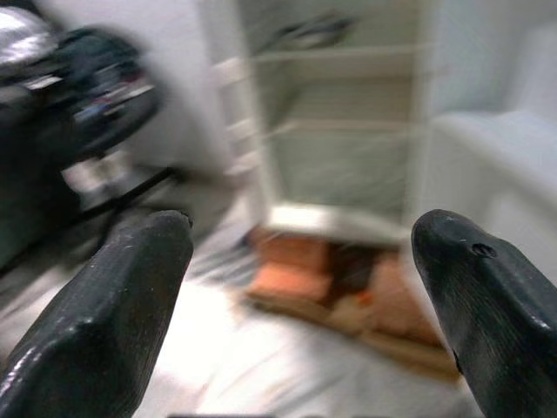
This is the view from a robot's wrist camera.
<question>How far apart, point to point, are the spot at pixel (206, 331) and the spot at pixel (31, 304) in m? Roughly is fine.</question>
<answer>0.61</answer>
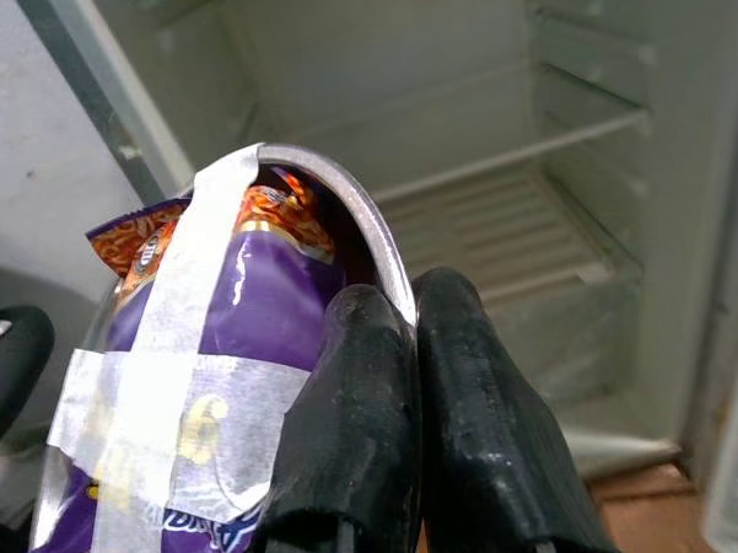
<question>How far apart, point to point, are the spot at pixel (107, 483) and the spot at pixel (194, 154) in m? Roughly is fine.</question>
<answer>0.27</answer>
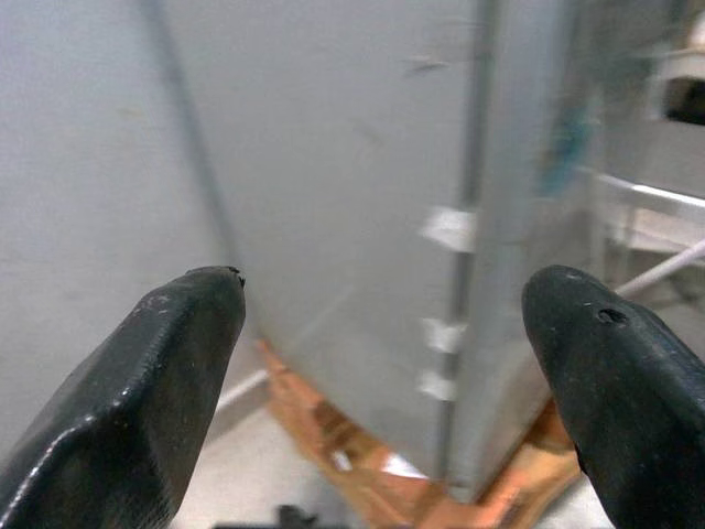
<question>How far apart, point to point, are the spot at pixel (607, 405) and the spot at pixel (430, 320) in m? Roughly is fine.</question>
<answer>0.41</answer>
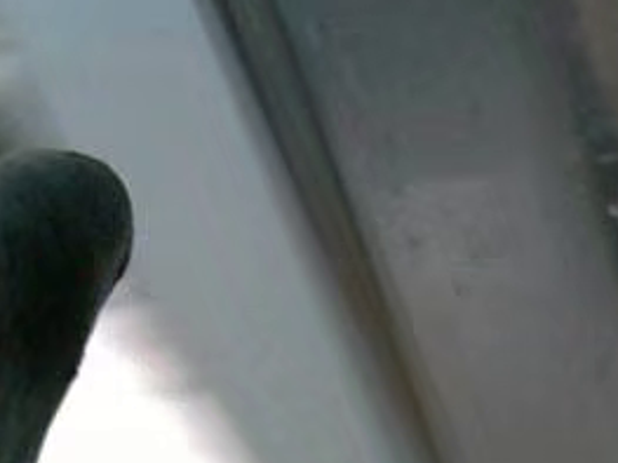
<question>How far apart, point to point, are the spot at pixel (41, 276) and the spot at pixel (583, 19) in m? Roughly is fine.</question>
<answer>0.05</answer>
